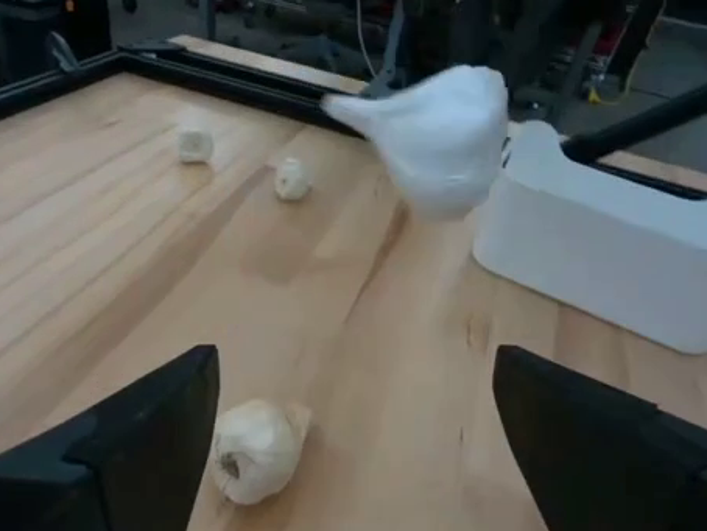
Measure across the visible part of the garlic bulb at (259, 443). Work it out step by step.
Physical span: about 4.3 cm
Edge pixels: (253, 503), (265, 401)
Span in pixels = sqrt((265 - 253)^2 + (503 - 401)^2) = 103 px
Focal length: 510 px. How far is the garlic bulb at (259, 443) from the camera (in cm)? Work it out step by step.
Distance = focal length * physical span / span in pixels = 510 * 4.3 / 103 = 21.3 cm
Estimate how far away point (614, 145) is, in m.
0.468
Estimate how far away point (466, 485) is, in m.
0.252
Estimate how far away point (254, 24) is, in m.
3.407
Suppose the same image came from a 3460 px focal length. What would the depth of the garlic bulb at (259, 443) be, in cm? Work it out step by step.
Distance = focal length * physical span / span in pixels = 3460 * 4.3 / 103 = 144.4 cm
